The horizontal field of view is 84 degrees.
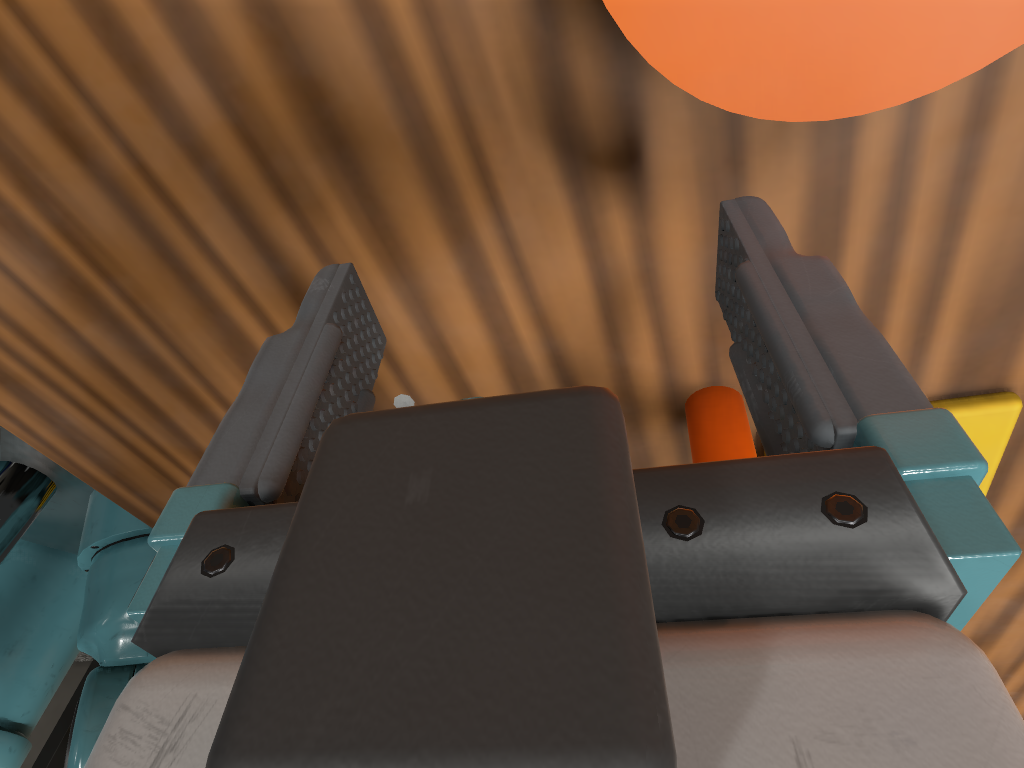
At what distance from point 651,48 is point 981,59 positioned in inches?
2.56

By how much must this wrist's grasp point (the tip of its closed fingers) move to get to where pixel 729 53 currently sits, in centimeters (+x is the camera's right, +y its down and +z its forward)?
(3.8, -3.9, -3.8)

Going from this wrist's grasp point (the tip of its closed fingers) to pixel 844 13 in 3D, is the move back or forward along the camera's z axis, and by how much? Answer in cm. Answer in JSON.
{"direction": "back", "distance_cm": 4.5}

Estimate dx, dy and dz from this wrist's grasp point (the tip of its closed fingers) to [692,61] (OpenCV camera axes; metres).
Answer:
(0.031, -0.038, -0.036)

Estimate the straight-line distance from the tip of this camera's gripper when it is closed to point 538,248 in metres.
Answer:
0.063

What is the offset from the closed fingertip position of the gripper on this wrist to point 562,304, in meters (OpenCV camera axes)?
(0.014, -0.003, 0.076)

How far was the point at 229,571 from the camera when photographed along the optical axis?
7.5 centimetres

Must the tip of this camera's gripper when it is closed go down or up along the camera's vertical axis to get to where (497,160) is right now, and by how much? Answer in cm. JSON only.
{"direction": "up", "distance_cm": 4.6}

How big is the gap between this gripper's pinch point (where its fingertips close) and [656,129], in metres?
0.068

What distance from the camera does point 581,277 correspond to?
222 mm

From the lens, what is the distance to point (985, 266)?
7.93 inches

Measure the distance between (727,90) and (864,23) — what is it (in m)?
0.026

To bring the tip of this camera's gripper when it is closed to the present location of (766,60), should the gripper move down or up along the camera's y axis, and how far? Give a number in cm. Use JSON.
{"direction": "up", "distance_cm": 3.8}

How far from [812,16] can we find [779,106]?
1.7cm

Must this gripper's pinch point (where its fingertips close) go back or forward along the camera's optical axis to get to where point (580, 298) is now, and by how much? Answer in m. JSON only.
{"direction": "forward", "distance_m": 0.073}

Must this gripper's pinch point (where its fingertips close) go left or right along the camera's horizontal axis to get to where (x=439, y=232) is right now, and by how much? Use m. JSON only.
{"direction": "left", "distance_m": 0.033}

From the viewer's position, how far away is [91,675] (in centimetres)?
43.2

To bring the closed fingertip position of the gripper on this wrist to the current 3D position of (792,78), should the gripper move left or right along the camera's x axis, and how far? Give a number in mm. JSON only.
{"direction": "right", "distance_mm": 52}

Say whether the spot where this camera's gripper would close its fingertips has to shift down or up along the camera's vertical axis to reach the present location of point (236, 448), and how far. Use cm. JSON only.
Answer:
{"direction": "down", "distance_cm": 4.1}

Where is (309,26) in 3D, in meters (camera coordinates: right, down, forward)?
(-0.059, -0.104, 0.167)
